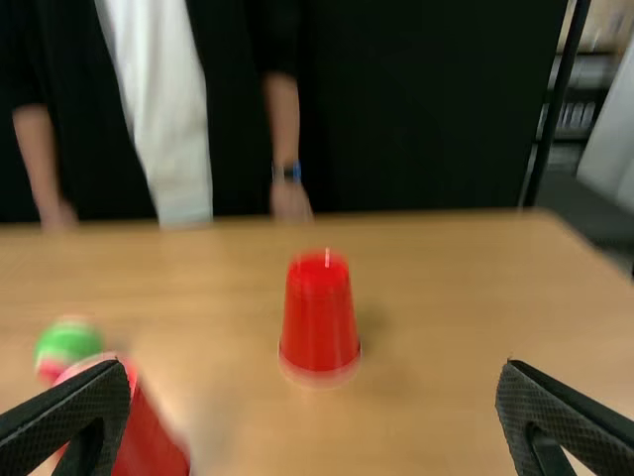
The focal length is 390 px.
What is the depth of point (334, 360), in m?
0.408
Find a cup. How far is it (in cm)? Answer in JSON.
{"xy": [320, 347], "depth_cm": 39.9}
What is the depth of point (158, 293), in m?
0.547
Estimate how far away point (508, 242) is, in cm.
63.6
